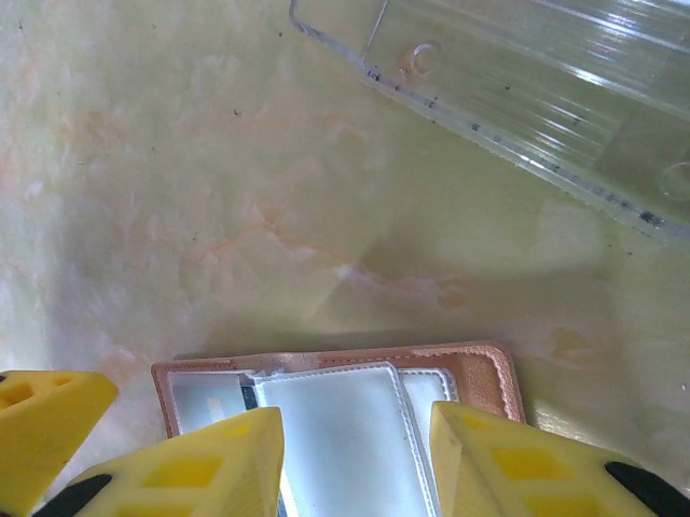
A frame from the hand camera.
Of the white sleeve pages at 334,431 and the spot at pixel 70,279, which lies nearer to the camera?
the white sleeve pages at 334,431
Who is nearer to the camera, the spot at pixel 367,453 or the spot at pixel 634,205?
the spot at pixel 634,205
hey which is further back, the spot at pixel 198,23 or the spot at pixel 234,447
the spot at pixel 198,23
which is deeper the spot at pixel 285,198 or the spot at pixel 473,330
the spot at pixel 285,198
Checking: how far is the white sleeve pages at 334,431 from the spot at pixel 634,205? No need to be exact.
approximately 11 cm
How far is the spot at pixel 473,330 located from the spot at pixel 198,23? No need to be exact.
approximately 14 cm
